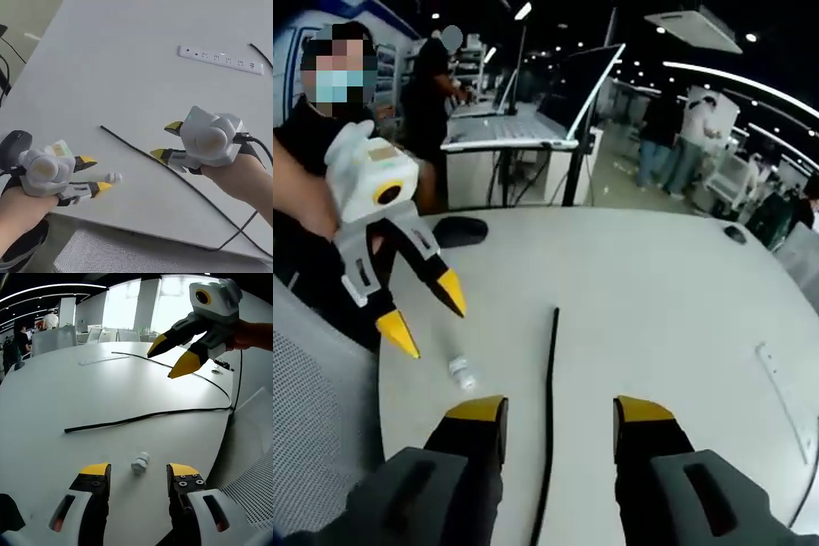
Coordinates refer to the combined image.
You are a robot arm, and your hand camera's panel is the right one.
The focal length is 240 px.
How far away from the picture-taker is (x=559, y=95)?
0.483 m

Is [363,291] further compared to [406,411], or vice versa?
[406,411]

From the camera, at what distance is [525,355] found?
26.5 centimetres

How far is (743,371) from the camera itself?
0.274 m

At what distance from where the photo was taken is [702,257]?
1.615 ft

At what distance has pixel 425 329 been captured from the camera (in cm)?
26.6

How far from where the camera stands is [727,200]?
1.870 metres

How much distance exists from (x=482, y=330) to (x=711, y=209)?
303.4cm

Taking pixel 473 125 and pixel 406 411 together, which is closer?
pixel 406 411

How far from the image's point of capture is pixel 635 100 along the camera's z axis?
3818 millimetres

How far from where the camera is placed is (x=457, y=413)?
0.265ft

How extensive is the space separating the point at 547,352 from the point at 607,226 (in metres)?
0.327

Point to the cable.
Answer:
[551, 363]

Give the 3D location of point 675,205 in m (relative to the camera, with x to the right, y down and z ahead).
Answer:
(1.729, -0.922, 2.799)

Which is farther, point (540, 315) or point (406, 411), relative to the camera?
point (540, 315)

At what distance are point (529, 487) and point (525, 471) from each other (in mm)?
18

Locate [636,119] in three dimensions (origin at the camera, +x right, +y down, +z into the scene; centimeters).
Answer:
(183.5, -318.6, 399.8)

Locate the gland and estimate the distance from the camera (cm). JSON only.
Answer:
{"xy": [460, 371], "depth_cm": 23.5}

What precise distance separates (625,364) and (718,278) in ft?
1.159
